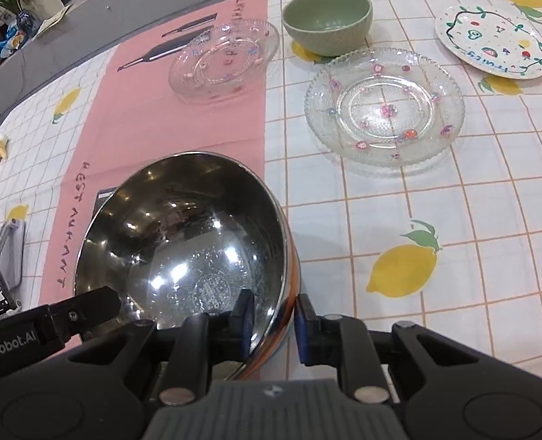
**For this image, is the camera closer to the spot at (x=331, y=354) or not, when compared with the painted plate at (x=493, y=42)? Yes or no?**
Yes

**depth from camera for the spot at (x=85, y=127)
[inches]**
The spot at (x=85, y=127) sits 16.6in from the camera.

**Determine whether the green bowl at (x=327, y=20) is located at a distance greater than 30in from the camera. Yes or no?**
No

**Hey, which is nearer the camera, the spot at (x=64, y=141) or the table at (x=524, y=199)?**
From the camera's viewpoint, the closer of the spot at (x=64, y=141) and the table at (x=524, y=199) is the table at (x=524, y=199).

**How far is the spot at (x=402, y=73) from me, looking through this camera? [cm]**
In this image, the depth of the spot at (x=402, y=73) is roughly 28.9cm.

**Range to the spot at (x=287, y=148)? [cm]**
In camera coordinates, the spot at (x=287, y=148) has a depth of 29.5cm.

